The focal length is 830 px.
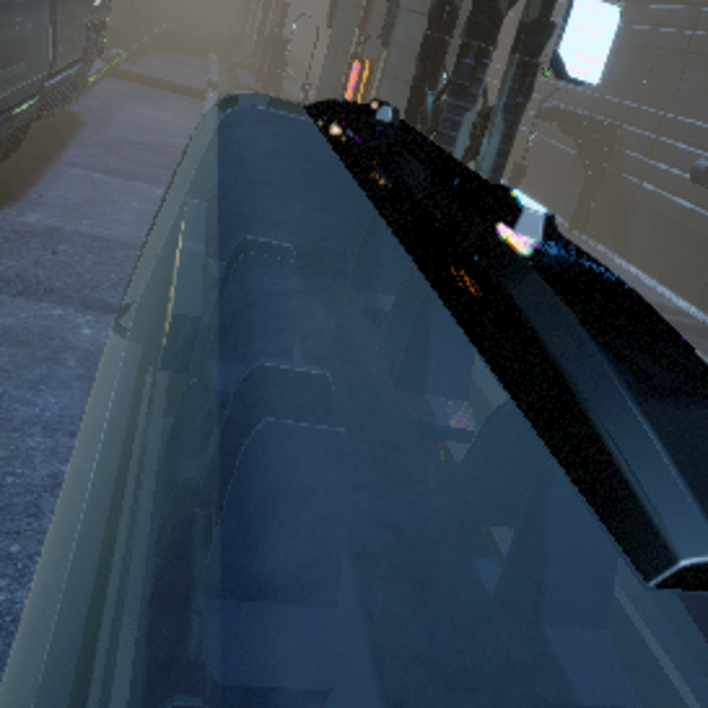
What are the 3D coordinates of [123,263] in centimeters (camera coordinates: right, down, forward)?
(-552, -232, 2038)

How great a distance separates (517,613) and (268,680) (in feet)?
3.69

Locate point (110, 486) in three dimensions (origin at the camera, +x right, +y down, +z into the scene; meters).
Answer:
(-1.73, 0.90, 6.27)

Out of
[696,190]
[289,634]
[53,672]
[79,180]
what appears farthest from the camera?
[696,190]

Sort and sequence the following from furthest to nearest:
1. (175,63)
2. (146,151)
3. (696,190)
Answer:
(175,63) > (146,151) > (696,190)

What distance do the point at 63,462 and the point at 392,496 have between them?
27.7 feet

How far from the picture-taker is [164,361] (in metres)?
3.45

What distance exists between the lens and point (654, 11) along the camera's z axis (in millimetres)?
32294

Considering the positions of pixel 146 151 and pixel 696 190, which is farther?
pixel 146 151

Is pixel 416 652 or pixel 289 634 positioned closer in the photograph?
pixel 289 634

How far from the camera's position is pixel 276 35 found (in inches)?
2149

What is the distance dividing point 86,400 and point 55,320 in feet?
10.4

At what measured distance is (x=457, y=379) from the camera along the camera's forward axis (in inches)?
217

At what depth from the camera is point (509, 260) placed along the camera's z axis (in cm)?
259

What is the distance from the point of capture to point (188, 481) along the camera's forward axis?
608cm

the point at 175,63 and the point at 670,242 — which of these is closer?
the point at 670,242

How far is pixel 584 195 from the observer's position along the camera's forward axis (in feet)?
115

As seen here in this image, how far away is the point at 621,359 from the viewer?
2.05m

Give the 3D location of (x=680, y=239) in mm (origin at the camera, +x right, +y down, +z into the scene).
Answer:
(11856, -4213, 28946)

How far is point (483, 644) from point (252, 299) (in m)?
2.38

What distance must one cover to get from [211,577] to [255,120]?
18.0 feet

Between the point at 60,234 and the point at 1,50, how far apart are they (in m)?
6.16

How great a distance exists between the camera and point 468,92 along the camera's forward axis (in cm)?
1281
